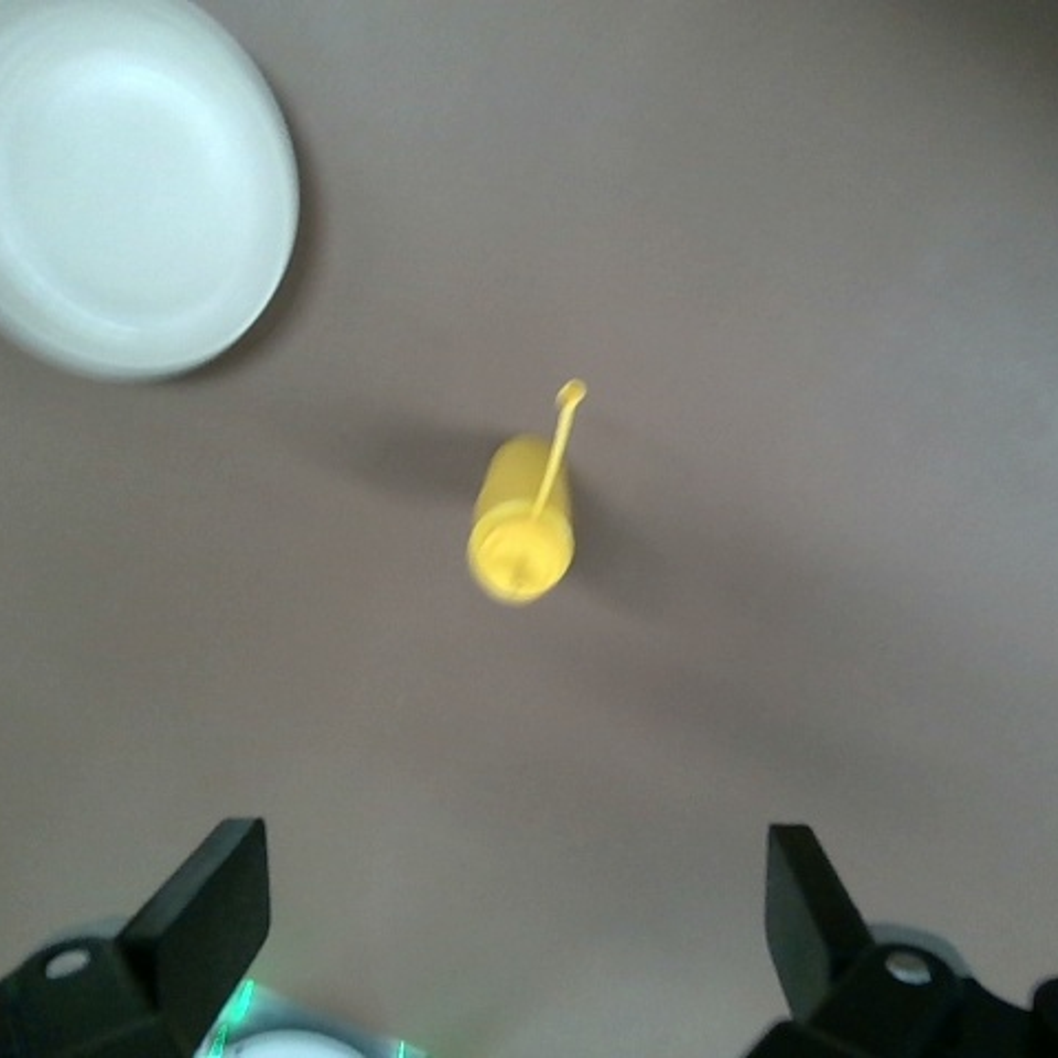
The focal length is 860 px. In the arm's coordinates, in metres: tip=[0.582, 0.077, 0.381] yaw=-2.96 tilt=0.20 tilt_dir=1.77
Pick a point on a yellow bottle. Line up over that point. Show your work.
Yellow bottle: at (523, 521)
Spot straight below the gripper: (548, 502)
Error right in the picture: about -0.011 m
Error up in the picture: about -0.007 m
Picture right, in the arm's axes = (cos(yaw), sin(yaw)) = (cos(-2.96), sin(-2.96)) = (-0.984, -0.181)
Picture up, in the arm's axes = (-sin(yaw), cos(yaw)) = (0.181, -0.984)
Move = error right * picture right + error up * picture up = -0.011 * (-0.984, -0.181) + (-0.007) * (0.181, -0.984) = (0.010, 0.009) m
Goal = tip + move = (0.582, 0.077) + (0.010, 0.009) = (0.592, 0.086) m
Distance to move = sqrt(0.010^2 + 0.009^2) = 0.013 m
Lined up before the move (within 0.02 m)? 0.013 < 0.02, so yes
